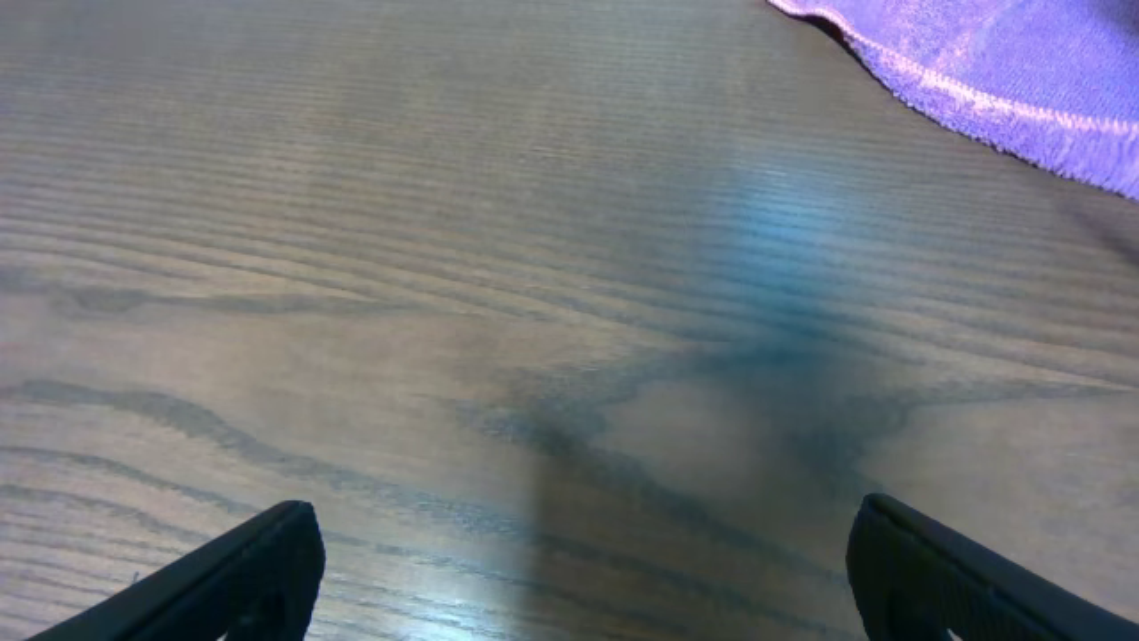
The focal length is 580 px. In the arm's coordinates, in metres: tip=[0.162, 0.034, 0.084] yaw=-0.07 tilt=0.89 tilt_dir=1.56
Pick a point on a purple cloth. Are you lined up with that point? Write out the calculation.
Purple cloth: at (1015, 70)
Going straight down, the gripper lands at: (590, 554)
Offset right in the image ≈ 0.182 m
Offset up in the image ≈ 0.191 m
Image right, in the arm's axes = (cos(yaw), sin(yaw)) = (cos(-0.07), sin(-0.07)) = (0.998, -0.070)
Image up, in the arm's axes = (-sin(yaw), cos(yaw)) = (0.070, 0.998)
Move = offset right * image right + offset up * image up = 0.182 * (0.998, -0.070) + 0.191 * (0.070, 0.998) = (0.195, 0.178) m
New position = tip + move = (0.162, 0.034) + (0.195, 0.178) = (0.357, 0.212) m
Length of the move = sqrt(0.195^2 + 0.178^2) = 0.264 m
Lined up (within 0.02 m)? 0.264 >= 0.02, so no
